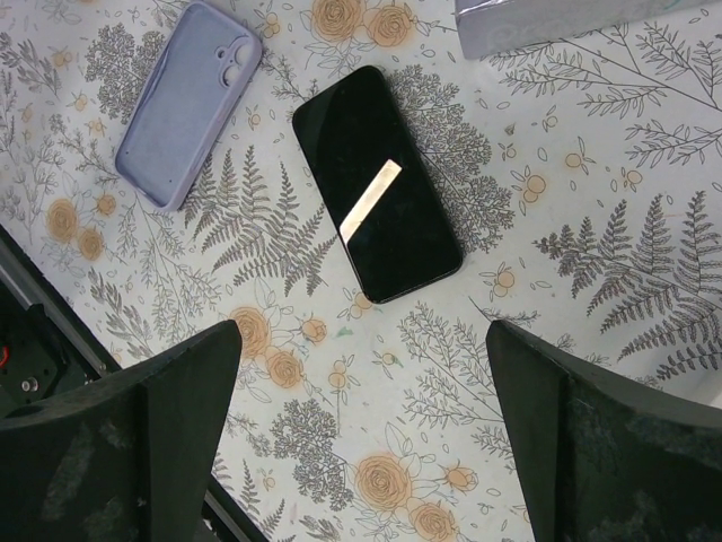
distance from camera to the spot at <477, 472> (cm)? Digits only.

28.6

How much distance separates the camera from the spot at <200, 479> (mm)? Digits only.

116

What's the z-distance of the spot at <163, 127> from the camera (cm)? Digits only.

35.3

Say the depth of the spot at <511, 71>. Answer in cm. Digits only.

26.7

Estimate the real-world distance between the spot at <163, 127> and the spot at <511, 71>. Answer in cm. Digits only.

26.6

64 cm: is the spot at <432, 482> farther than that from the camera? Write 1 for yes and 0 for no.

0

